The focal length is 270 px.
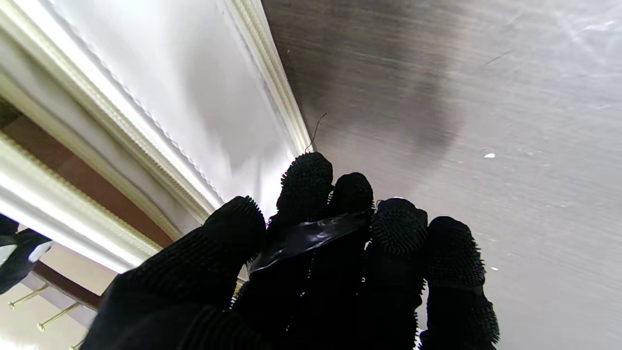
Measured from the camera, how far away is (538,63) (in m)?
0.093

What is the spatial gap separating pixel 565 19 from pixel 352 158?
0.114 m

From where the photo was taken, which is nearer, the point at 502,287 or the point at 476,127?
the point at 476,127

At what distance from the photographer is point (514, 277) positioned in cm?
21.0

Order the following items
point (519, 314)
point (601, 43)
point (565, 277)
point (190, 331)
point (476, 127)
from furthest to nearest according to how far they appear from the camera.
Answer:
1. point (519, 314)
2. point (565, 277)
3. point (476, 127)
4. point (601, 43)
5. point (190, 331)

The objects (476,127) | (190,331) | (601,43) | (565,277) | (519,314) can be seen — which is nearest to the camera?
(190,331)

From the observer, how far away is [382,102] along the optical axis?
133 mm

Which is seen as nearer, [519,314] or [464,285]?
[464,285]

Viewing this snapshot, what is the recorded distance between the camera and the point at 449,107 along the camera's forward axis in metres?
0.121

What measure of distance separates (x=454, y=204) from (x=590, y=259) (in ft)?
0.279

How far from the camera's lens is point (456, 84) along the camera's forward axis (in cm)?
11.1

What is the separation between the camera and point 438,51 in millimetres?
104

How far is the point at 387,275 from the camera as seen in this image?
3.89 inches

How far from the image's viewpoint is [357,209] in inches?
4.51

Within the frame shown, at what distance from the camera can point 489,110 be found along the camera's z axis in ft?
0.373

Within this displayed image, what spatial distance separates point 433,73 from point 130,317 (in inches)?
5.28

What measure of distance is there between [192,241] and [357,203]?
0.221 feet

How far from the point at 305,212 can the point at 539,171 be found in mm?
116

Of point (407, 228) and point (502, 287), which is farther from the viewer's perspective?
point (502, 287)

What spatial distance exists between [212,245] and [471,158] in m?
0.132

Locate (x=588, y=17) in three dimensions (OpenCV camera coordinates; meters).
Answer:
(0.086, -0.051, 0.078)

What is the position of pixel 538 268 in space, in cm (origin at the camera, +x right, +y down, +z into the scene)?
(16.7, 5.8, 18.7)

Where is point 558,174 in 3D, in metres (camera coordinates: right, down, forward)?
(0.120, -0.006, 0.123)
